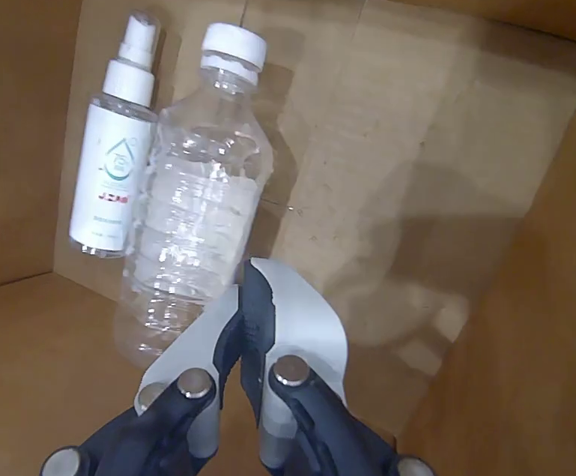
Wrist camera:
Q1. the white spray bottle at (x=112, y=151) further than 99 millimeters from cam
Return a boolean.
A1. true

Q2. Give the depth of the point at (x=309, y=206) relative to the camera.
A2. 213 millimeters

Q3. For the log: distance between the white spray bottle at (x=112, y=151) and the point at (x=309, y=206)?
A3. 115 millimeters

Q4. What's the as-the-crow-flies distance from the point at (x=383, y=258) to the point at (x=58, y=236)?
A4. 242 millimeters

